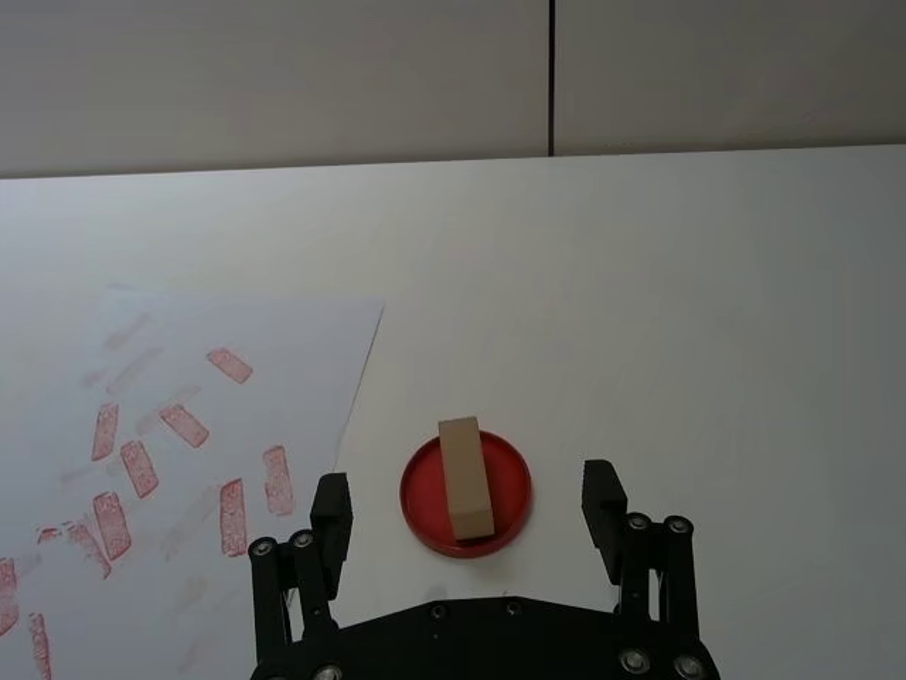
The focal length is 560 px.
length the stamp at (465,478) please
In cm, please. 5.3 centimetres.
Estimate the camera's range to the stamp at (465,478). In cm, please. 23.8 centimetres.
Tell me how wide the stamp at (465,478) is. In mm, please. 17 millimetres.
